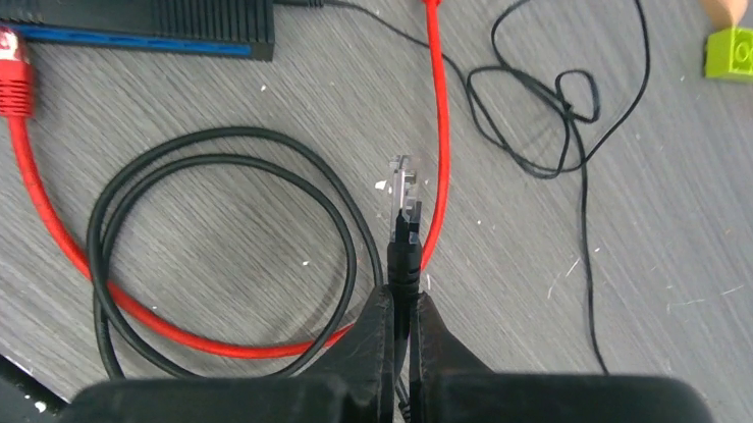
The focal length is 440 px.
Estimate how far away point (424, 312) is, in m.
0.120
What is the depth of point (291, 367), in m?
0.243
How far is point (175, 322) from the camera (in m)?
0.225
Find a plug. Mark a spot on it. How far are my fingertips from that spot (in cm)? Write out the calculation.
Where the fingertips would meet: pixel (404, 303), depth ~ 14.9 cm
Plug: pixel (9, 68), depth ~ 17.7 cm
Ahead = object depth - fingertip depth = 17.7 - 14.9 = 2.8 cm
Right of the fingertips ~ -16.0 cm
Down from the fingertips ~ -9.1 cm
Straight-line distance = sqrt(ahead**2 + right**2 + down**2) = sqrt(2.8**2 + (-16.0)**2 + (-9.1)**2) = 18.6 cm
